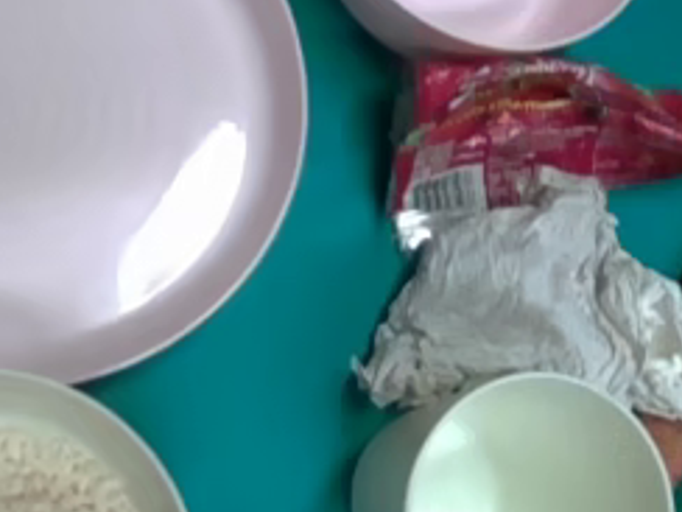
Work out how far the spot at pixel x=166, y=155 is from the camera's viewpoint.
11.9in
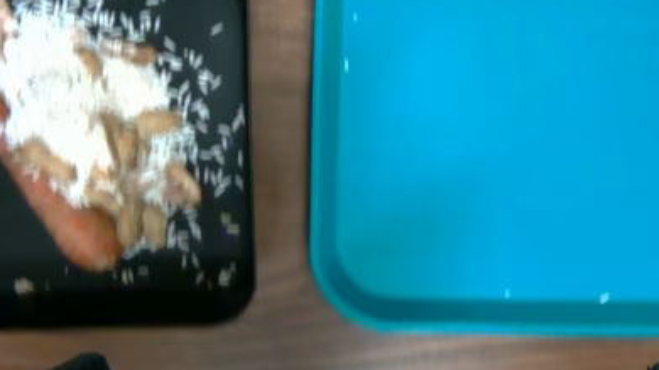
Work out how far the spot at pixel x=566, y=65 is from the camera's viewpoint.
11.7in
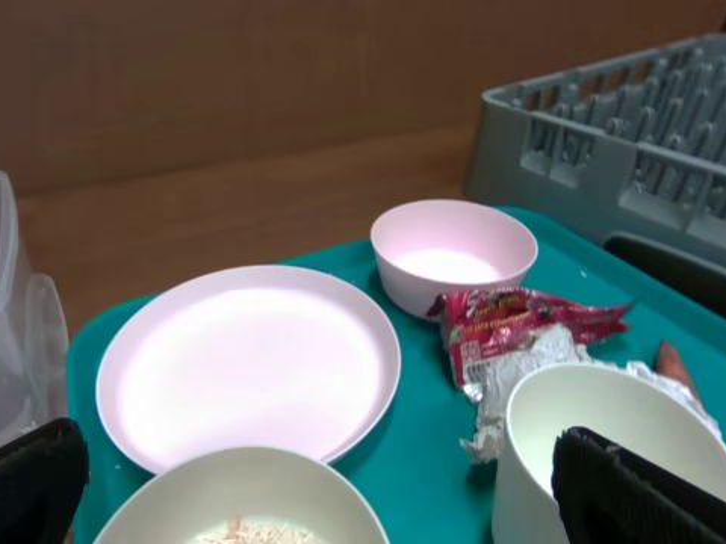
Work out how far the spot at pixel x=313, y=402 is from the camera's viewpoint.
11.6in
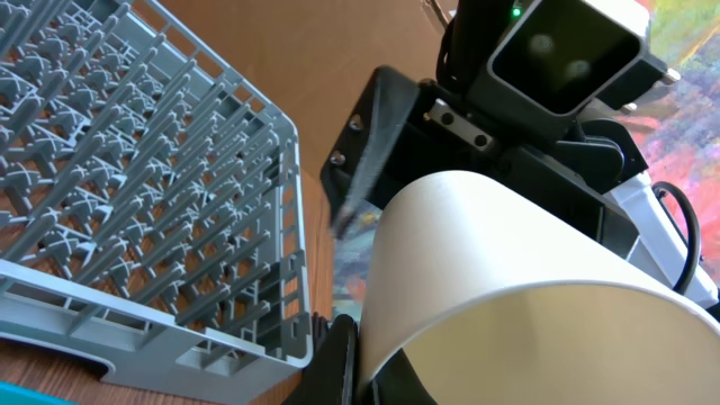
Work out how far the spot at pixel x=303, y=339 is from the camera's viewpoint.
16.0in
